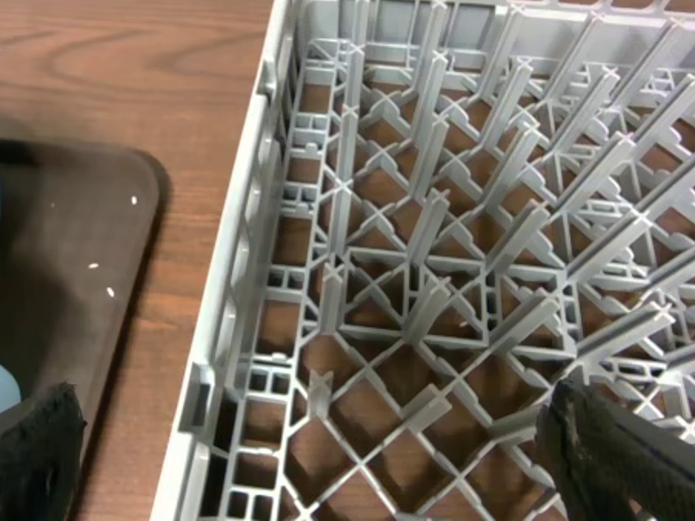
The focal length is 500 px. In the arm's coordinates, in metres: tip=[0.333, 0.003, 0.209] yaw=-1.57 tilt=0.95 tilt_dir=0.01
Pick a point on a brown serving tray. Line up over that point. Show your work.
Brown serving tray: at (40, 314)
Where the gripper would land: (312, 493)
Error right in the picture ≈ -0.183 m
Error up in the picture ≈ 0.106 m
Picture right, in the arm's axes = (cos(yaw), sin(yaw)) = (cos(-1.57), sin(-1.57)) = (0.001, -1.000)
Picture up, in the arm's axes = (-sin(yaw), cos(yaw)) = (1.000, 0.001)
Move = error right · picture right + error up · picture up = -0.183 · (0.001, -1.000) + 0.106 · (1.000, 0.001) = (0.106, 0.183) m
Target = tip + move = (0.333, 0.003) + (0.106, 0.183) = (0.439, 0.186) m
Length of the move = √(0.106² + 0.183²) = 0.211 m
Lined up before the move (within 0.02 m)? 0.211 ≥ 0.02, so no
